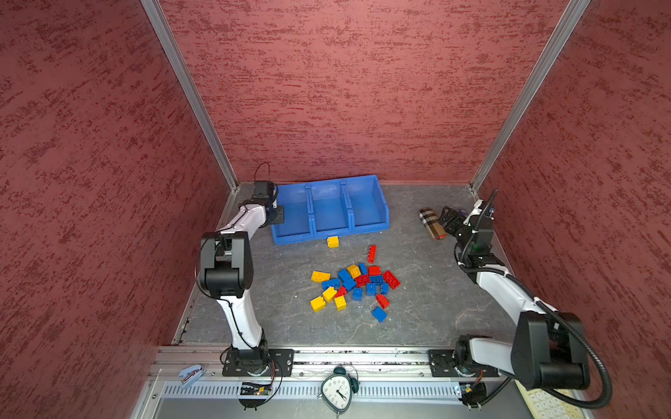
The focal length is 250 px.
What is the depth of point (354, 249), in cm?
101.4
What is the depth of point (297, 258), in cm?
99.5
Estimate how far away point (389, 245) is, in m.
1.03
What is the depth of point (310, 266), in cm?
96.5
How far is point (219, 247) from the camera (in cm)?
56.1
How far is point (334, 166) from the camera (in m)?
1.19
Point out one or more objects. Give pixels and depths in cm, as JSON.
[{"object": "red lego brick long", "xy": [388, 276], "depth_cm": 92.1}, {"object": "yellow lego brick centre pile", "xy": [353, 270], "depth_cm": 92.1}, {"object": "yellow lego brick", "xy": [318, 304], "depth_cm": 85.2}, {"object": "yellow lego brick small", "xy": [341, 304], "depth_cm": 83.9}, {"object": "yellow lego brick", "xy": [319, 276], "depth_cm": 92.5}, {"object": "blue lego brick", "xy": [378, 313], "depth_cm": 86.1}]
